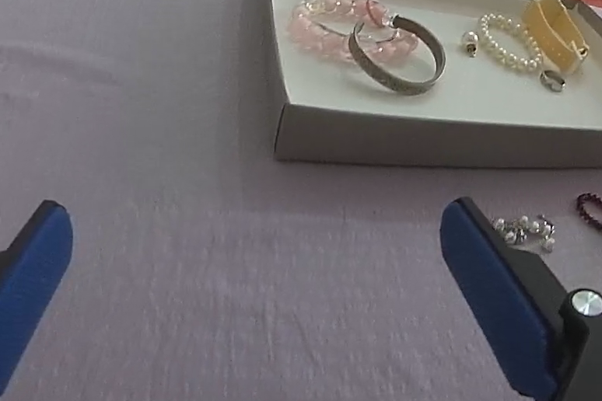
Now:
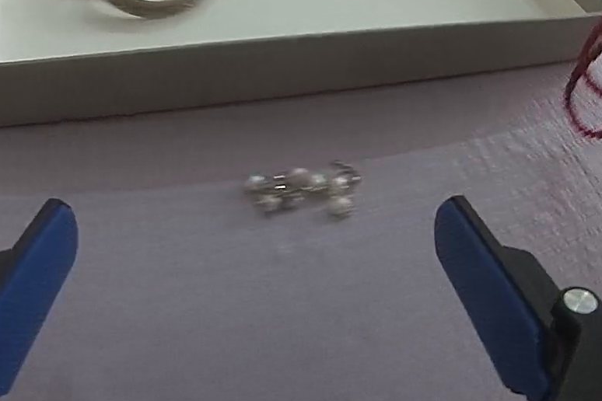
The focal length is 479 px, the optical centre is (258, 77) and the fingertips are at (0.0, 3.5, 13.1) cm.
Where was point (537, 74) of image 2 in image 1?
out of view
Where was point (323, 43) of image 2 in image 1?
[522, 132]
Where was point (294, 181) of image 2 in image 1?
[523, 225]
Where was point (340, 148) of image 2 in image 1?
[535, 209]
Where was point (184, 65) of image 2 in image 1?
[435, 134]
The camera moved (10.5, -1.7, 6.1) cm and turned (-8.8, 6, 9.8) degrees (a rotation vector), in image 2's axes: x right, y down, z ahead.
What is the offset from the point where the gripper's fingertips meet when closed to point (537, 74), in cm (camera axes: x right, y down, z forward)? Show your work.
Same point in image 1: out of view, so can't triangulate
Depth ≈ 22.1 cm
Right of the camera ≈ 14.7 cm
Down from the camera ≈ -0.1 cm
From the fingertips = (right, down, depth) - fingertips = (14.7, -0.1, 22.1) - (0.0, 3.5, 13.1) = (14.7, -3.6, 9.0) cm
Between the fingers? no
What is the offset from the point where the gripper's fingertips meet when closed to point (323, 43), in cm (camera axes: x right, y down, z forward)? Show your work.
Same point in image 1: (522, 132)
Lens distortion: too large to triangulate
Depth ≈ 17.5 cm
Right of the camera = (x - centre x) · depth / focal length = (323 - 258) · 17.5 / 479 = 2.4 cm
Down from the camera = (y - centre y) · depth / focal length = (43 - 77) · 17.5 / 479 = -1.2 cm
From the fingertips = (right, down, depth) - fingertips = (2.4, -1.2, 17.5) - (0.0, 3.5, 13.1) = (2.4, -4.7, 4.4) cm
Between the fingers? no
